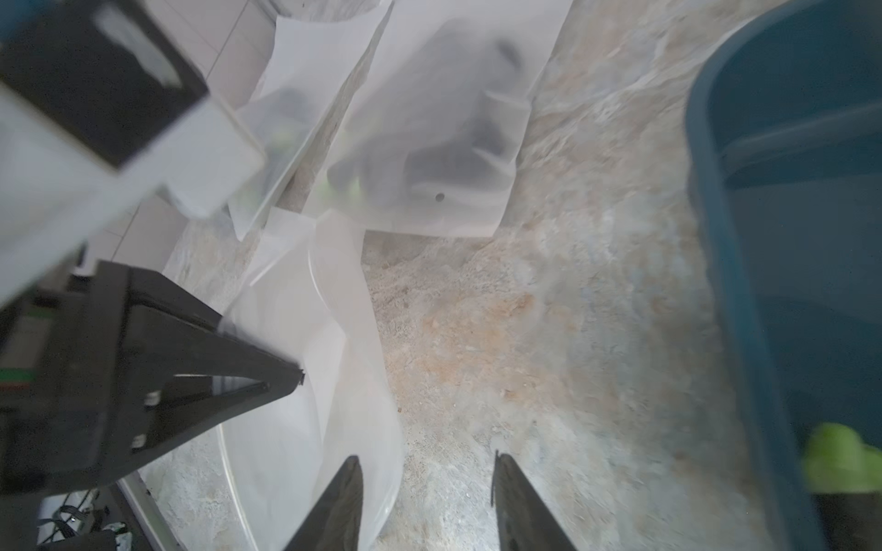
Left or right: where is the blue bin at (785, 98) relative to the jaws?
right
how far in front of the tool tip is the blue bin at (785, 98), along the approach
About 14.6 centimetres along the axis.
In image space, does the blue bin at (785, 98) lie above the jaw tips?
Yes.
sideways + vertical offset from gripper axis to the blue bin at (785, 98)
Move the gripper 20.5 centimetres right and 10.1 centimetres up.
